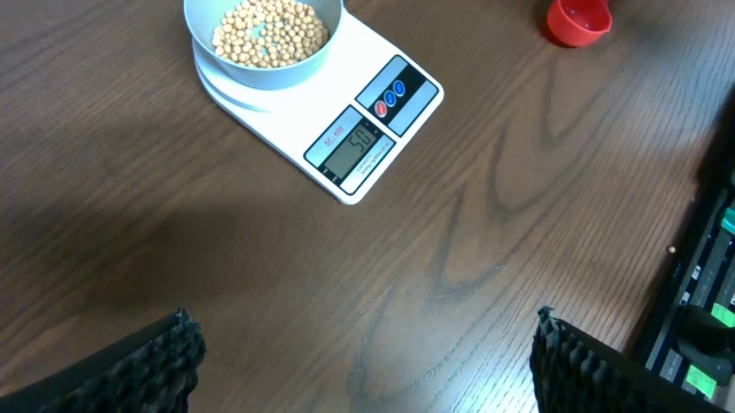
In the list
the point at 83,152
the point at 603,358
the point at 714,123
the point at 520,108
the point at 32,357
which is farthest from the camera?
the point at 714,123

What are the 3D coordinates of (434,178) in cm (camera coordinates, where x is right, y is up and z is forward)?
(6.1, 2.7, 35.4)

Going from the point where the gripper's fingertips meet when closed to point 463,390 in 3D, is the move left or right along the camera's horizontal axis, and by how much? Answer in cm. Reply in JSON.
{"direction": "right", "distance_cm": 7.8}

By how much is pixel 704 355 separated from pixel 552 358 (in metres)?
0.349

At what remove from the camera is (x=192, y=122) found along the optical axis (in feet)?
1.118

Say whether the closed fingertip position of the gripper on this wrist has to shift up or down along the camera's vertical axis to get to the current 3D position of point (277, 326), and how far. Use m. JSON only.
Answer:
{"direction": "down", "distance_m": 0.063}

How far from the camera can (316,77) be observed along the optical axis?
0.326 m

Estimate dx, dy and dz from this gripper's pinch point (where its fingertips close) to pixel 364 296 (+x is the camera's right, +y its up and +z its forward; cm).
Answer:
(-0.4, -4.3, 22.1)

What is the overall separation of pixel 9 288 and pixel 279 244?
206mm

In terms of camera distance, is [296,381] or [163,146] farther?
[163,146]

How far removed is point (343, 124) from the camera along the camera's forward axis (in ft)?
1.100

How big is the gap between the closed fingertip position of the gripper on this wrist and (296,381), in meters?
0.229

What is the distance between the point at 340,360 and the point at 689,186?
1.301 feet

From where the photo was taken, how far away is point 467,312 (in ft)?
1.060

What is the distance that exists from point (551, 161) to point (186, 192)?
1.143 ft

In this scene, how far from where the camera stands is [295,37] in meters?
0.320

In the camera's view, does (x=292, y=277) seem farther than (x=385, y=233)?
No

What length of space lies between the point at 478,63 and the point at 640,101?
0.188 meters

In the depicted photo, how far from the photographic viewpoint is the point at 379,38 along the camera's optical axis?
364 mm

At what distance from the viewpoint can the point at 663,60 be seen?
16.94 inches

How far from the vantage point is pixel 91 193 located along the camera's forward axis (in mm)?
313

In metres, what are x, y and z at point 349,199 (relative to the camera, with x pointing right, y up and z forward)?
(-0.018, 0.006, 0.323)

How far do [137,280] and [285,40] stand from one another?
23.4 centimetres

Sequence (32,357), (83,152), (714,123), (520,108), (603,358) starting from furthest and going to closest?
(714,123), (520,108), (83,152), (32,357), (603,358)

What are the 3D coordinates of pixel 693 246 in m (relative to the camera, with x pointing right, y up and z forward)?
(0.311, -0.038, 0.356)

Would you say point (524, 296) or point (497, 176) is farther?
point (497, 176)

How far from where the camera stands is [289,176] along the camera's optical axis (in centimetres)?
33.8
